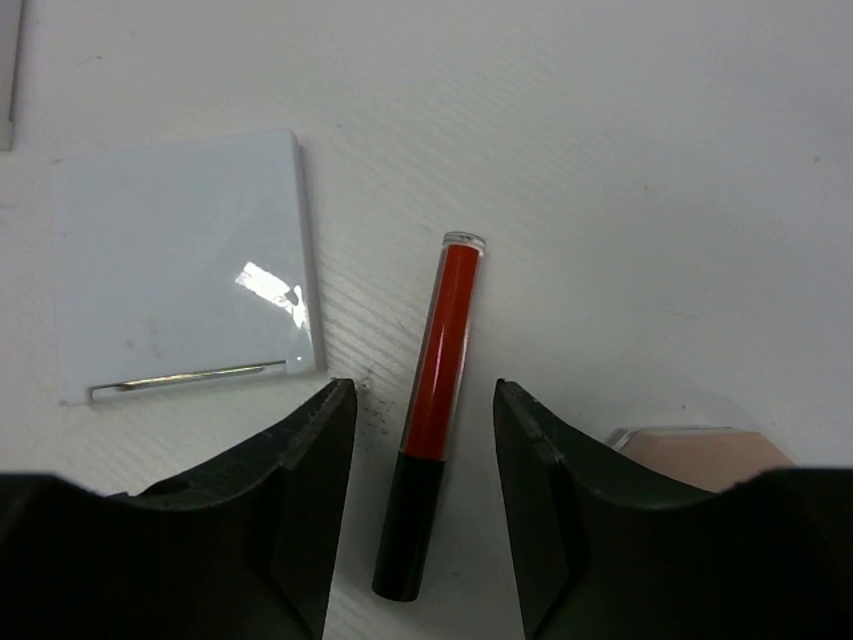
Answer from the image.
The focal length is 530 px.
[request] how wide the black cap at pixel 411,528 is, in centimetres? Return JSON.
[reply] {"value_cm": 1.3}
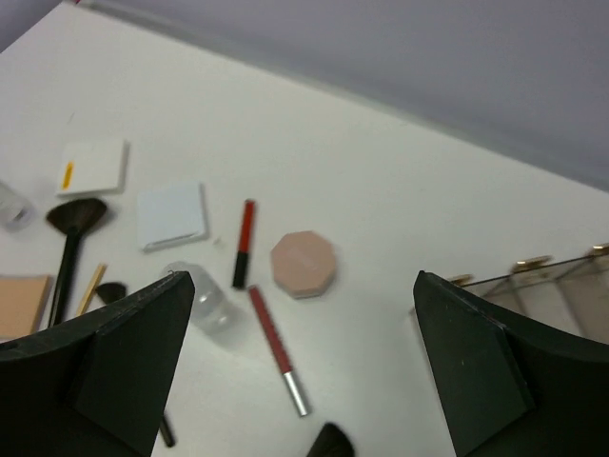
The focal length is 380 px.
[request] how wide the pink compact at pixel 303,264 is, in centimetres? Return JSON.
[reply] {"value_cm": 6.3}
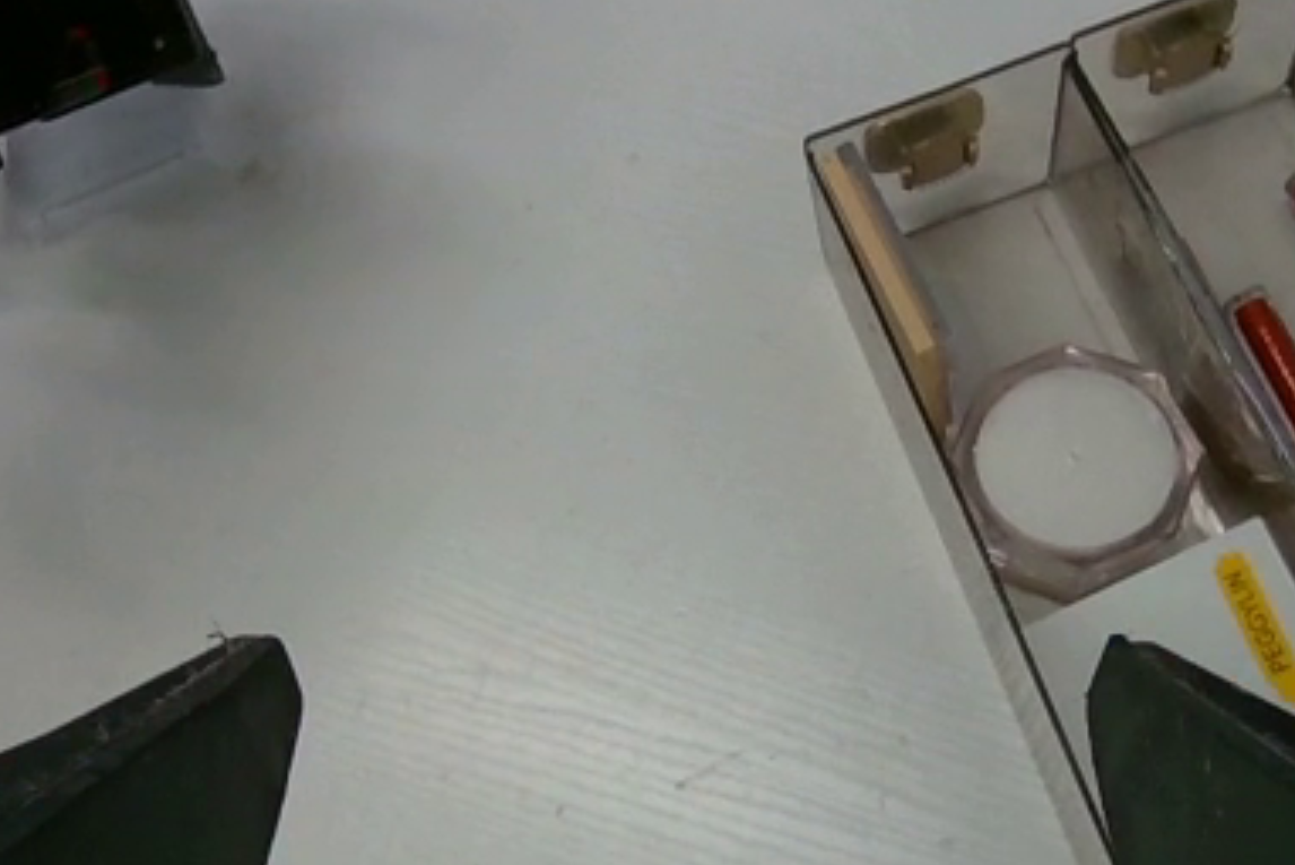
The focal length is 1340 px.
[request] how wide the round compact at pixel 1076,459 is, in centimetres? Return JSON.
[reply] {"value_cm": 6.1}
